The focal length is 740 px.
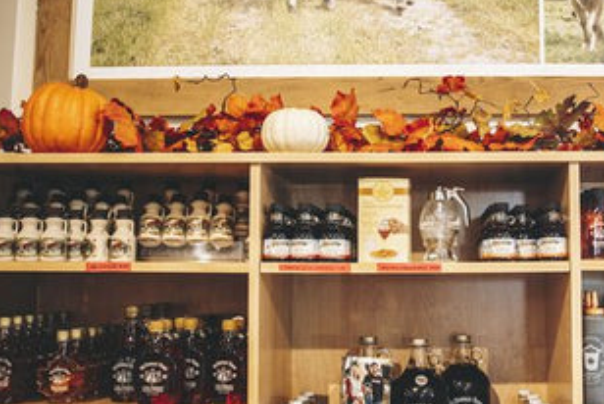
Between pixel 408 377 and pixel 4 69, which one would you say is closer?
pixel 408 377

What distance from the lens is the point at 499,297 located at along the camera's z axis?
2.46 meters

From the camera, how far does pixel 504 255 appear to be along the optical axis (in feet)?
6.97

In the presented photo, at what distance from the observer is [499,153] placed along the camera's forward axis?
207 centimetres

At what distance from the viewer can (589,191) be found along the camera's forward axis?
2159 mm

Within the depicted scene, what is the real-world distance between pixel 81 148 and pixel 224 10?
30.9 inches

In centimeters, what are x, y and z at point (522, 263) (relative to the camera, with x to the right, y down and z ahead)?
(63, 18, 206)

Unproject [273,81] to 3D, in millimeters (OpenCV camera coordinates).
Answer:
(-97, -438, 2715)

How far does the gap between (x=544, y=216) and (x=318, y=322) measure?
2.85 feet

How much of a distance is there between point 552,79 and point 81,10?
5.82 ft

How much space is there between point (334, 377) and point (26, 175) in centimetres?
123

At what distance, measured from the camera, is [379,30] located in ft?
8.87

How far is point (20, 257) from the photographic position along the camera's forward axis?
2.35 meters

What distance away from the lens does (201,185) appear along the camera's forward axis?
104 inches

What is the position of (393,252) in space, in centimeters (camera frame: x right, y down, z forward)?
(27, 15, 218)

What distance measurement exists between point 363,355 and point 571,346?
628 millimetres

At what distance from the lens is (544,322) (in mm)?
2411

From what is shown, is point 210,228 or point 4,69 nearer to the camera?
point 210,228

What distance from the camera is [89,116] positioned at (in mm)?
2391

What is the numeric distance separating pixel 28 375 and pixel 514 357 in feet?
5.10
